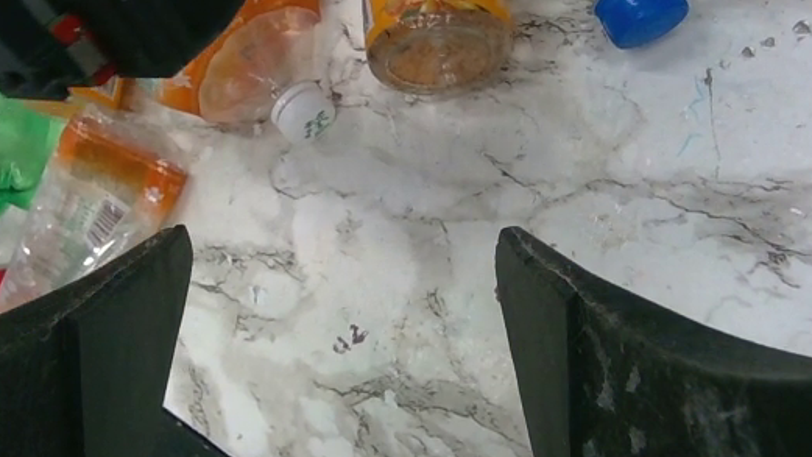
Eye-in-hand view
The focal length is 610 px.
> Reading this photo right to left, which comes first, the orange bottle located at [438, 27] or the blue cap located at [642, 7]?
the blue cap
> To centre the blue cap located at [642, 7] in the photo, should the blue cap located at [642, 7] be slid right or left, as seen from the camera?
left
